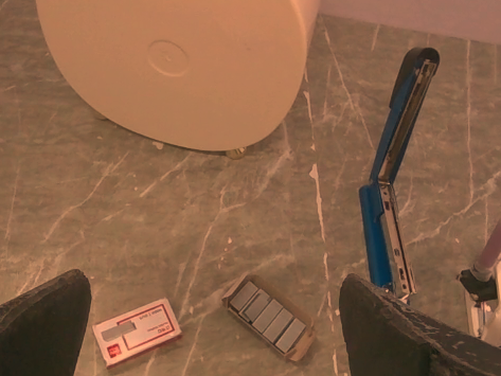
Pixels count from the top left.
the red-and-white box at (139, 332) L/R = Left
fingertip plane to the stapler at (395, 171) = 28.1 cm
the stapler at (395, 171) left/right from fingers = Right by 18.1 cm
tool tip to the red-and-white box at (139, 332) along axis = 9.5 cm
